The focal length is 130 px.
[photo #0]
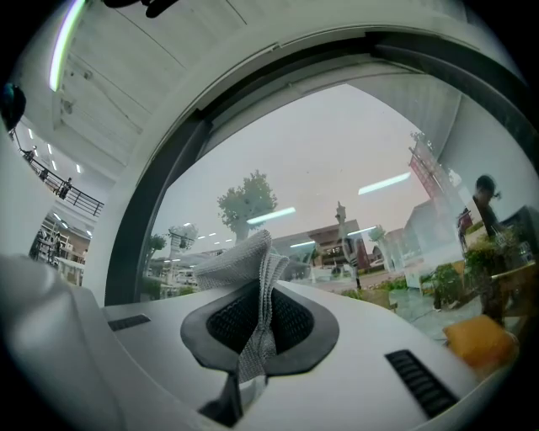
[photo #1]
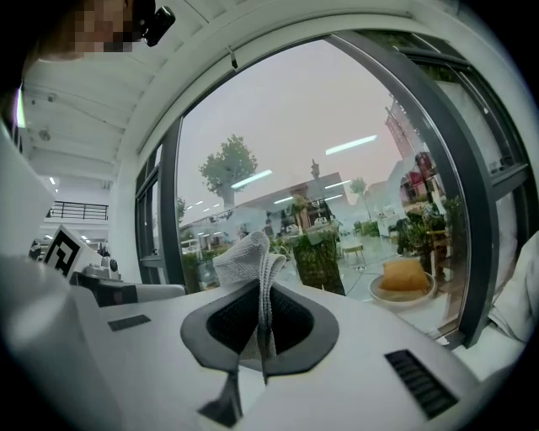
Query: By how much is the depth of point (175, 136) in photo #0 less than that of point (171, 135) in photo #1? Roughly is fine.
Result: 22 cm
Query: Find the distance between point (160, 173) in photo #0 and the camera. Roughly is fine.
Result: 57 cm
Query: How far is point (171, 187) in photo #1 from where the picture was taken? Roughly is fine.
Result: 86 cm
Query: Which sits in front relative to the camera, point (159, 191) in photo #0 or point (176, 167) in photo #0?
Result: point (159, 191) in photo #0
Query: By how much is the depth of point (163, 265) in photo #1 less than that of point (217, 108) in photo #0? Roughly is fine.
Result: 20 cm
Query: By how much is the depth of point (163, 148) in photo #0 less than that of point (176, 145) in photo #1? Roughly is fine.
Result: 34 cm
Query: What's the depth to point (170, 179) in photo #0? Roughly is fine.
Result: 62 cm
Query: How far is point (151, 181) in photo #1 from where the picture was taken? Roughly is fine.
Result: 98 cm
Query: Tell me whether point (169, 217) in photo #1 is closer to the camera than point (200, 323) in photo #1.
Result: no
